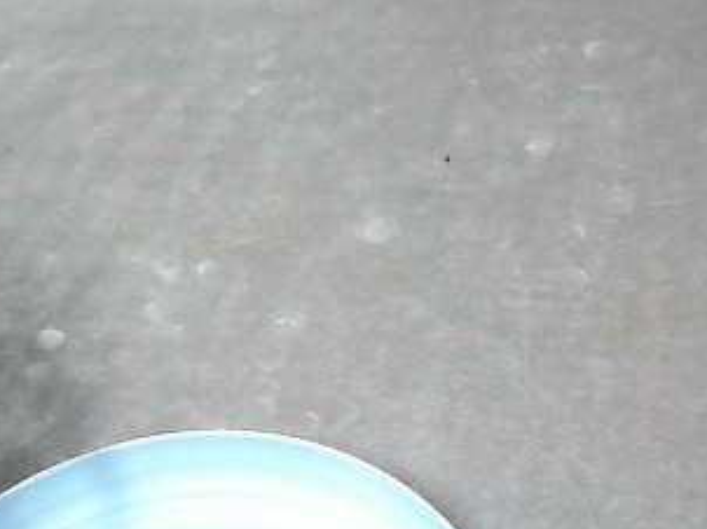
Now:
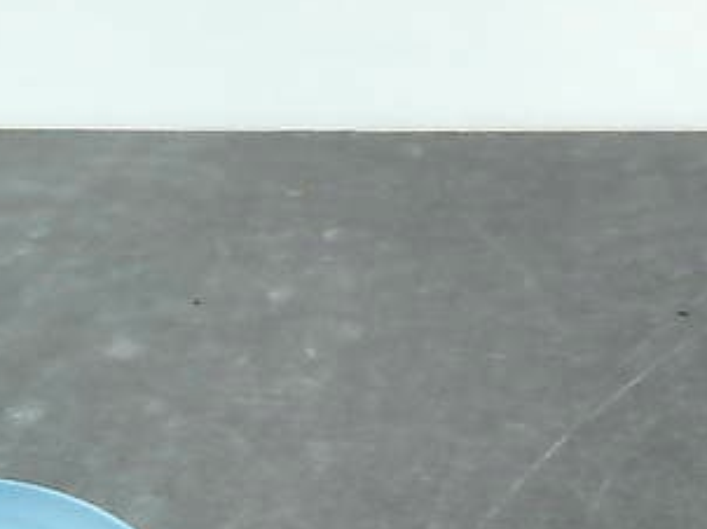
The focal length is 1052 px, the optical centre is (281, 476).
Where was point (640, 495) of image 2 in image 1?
out of view
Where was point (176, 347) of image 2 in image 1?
[433, 226]
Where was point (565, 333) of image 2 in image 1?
out of view
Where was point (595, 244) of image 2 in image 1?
out of view
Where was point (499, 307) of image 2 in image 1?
out of view
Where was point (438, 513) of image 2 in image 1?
out of view
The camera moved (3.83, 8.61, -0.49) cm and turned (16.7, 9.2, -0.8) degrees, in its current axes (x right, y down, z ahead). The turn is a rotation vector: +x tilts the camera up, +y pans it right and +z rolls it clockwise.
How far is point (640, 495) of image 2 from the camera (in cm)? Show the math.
Match in image 1: out of view, so can't triangulate
Depth ≈ 36.3 cm
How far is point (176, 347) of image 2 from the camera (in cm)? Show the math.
Match in image 1: (433, 226)
Lens distortion: small
With the camera's turn undone = (433, 226) rotated by (-16.7, -9.2, 0.8) degrees = (261, 540)
Parallax in y = 540 - 347 = 193 px
Pixels from centre = 540 - 476 = 64 px
Depth = (focal length × move down - pixels from centre × move ahead) / parallax = (1052 × 8.61 - 64 × (-0.49)) / 193 = (9057.72 - (-31.36)) / 193 = 9089.08 / 193 = 47.1 cm
